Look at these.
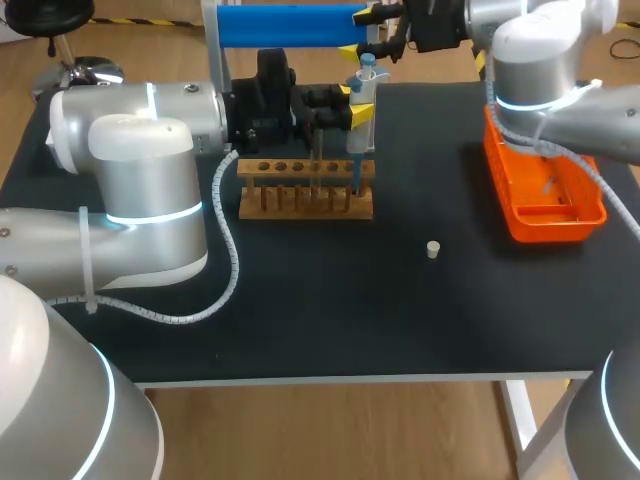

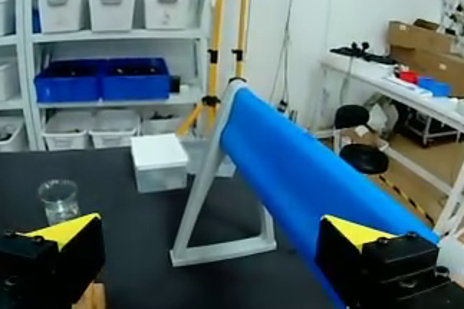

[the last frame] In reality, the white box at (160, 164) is 106 millimeters wide.
